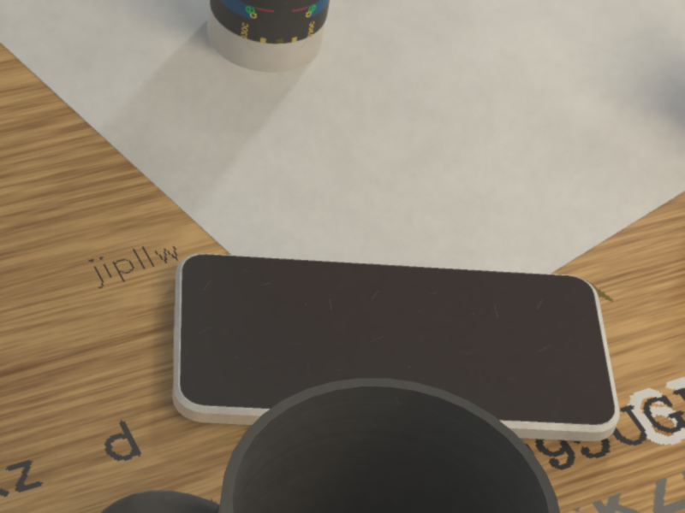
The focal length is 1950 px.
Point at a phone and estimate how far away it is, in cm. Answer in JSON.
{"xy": [395, 332], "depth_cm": 68.7}
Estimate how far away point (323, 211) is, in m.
0.74
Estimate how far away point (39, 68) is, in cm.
77.2
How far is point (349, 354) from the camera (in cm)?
67.7
